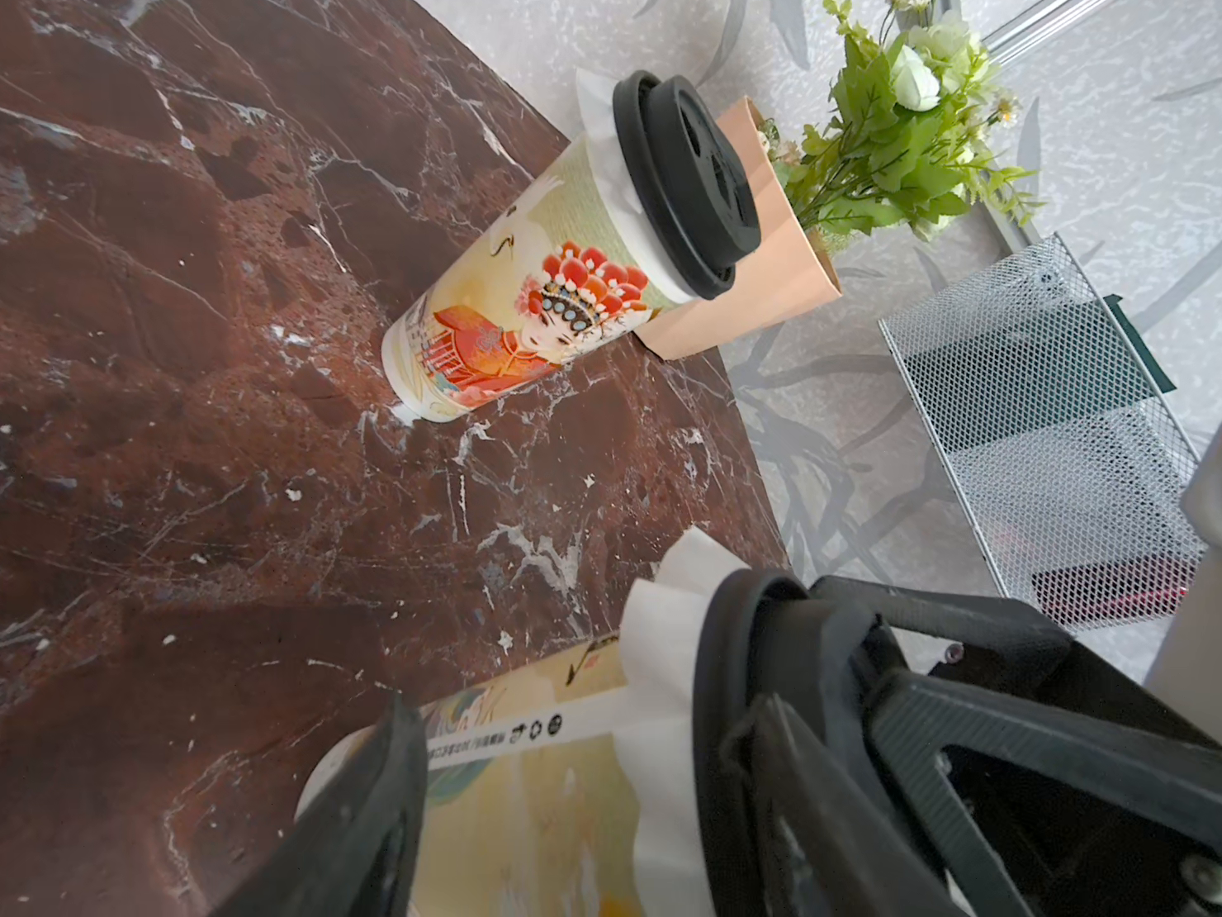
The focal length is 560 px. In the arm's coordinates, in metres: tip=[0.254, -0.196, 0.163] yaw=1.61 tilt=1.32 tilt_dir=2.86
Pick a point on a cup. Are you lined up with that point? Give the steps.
Cup: at (623, 238)
Where the gripper would land if lowered straight down: (194, 816)
Offset right in the picture ~ 0.022 m
Offset up in the picture ~ 0.163 m
Picture right, in the arm's axes = (cos(yaw), sin(yaw)) = (cos(1.61), sin(1.61)) = (-0.039, 0.999)
Picture up, in the arm's axes = (-sin(yaw), cos(yaw)) = (-0.999, -0.039)
Move = offset right * picture right + offset up * picture up = 0.022 * (-0.039, 0.999) + 0.163 * (-0.999, -0.039) = (-0.164, 0.016) m
Target = tip + move = (0.254, -0.196) + (-0.164, 0.016) = (0.090, -0.180) m
Length of the move = sqrt((-0.164)**2 + 0.016**2) = 0.165 m
Lined up (within 0.02 m)? 0.165 >= 0.02, so no
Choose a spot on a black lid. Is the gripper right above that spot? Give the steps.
Black lid: at (689, 179)
Where the gripper would land if lowered straight down: (194, 816)
Offset right in the picture ~ 0.021 m
Offset up in the picture ~ 0.166 m
Picture right, in the arm's axes = (cos(yaw), sin(yaw)) = (cos(1.61), sin(1.61)) = (-0.039, 0.999)
Picture up, in the arm's axes = (-sin(yaw), cos(yaw)) = (-0.999, -0.039)
Move = offset right * picture right + offset up * picture up = 0.021 * (-0.039, 0.999) + 0.166 * (-0.999, -0.039) = (-0.167, 0.015) m
Target = tip + move = (0.254, -0.196) + (-0.167, 0.015) = (0.087, -0.181) m
Length of the move = sqrt((-0.167)**2 + 0.015**2) = 0.168 m
Lined up (within 0.02 m)? 0.168 >= 0.02, so no
